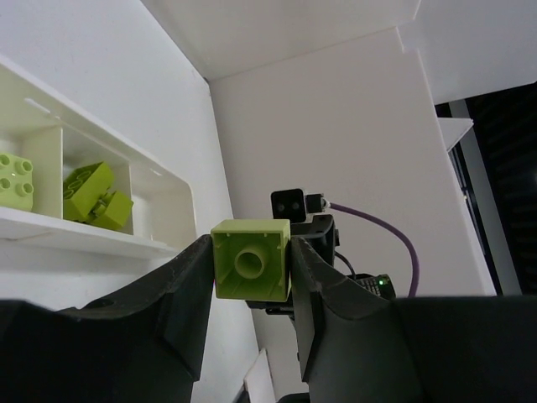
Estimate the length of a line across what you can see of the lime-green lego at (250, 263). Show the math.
Actual size ~ 3.4 cm
Edges: (250, 220), (250, 300)
Size in the image = 300 - 220 = 80 px
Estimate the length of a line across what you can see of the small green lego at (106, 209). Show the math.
Actual size ~ 2.7 cm
Edges: (96, 204), (126, 219)
Size in the image = sqrt((126 - 96)**2 + (219 - 204)**2) = 34 px
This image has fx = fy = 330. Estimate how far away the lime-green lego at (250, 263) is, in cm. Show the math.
Depth = focal length * actual size / size in the image = 330 * 3.4 / 80 = 14.0 cm
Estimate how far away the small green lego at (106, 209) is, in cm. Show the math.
Depth = focal length * actual size / size in the image = 330 * 2.7 / 34 = 26.2 cm
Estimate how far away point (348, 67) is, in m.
0.848
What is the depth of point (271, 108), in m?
0.873
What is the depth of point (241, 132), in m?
0.882
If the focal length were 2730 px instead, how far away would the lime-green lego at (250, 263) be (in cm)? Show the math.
Depth = focal length * actual size / size in the image = 2730 * 3.4 / 80 = 116.0 cm
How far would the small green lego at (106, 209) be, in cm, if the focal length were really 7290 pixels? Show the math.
Depth = focal length * actual size / size in the image = 7290 * 2.7 / 34 = 578.9 cm
